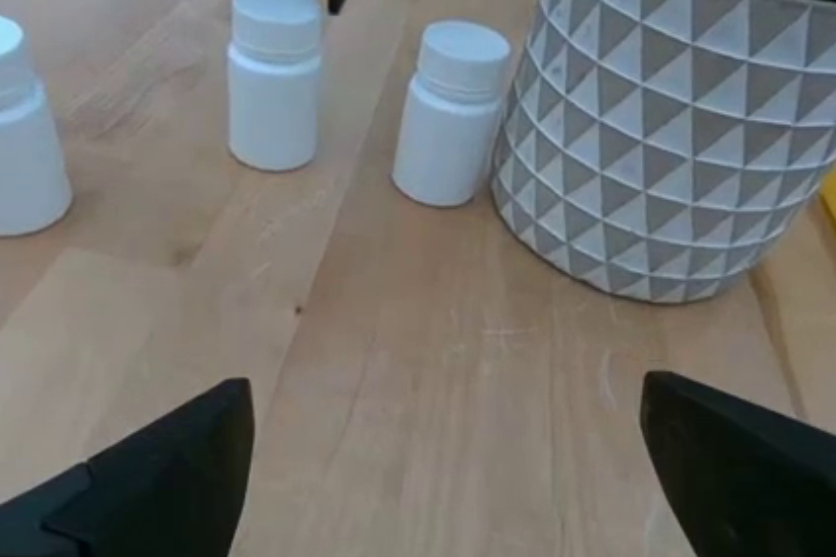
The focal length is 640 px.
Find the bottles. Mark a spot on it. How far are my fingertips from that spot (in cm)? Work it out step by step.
Where the fingertips would meet: pixel (443, 395), depth ~ 11.0 cm
Bottles: pixel (275, 74), depth ~ 25.3 cm
Ahead = object depth - fingertip depth = 25.3 - 11.0 = 14.3 cm
Right of the fingertips ~ -5.3 cm
Down from the fingertips ~ -10.2 cm
Total distance = sqrt(ahead**2 + right**2 + down**2) = sqrt(14.3**2 + (-5.3)**2 + (-10.2)**2) = 18.3 cm
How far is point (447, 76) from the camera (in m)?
0.247
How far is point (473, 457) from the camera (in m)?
0.204
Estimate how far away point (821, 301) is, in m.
0.286
